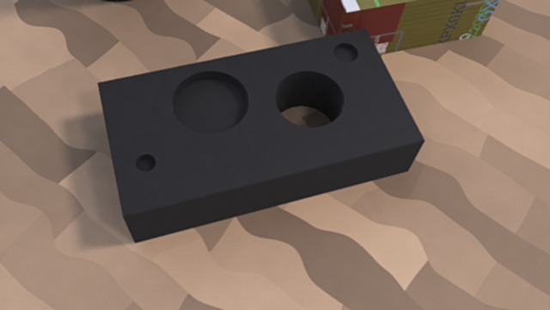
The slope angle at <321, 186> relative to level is 90°.
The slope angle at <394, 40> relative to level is 90°.
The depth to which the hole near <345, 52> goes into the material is 0.4 cm.
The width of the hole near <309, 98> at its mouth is 3.4 cm.
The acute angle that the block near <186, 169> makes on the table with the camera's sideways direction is 17°.
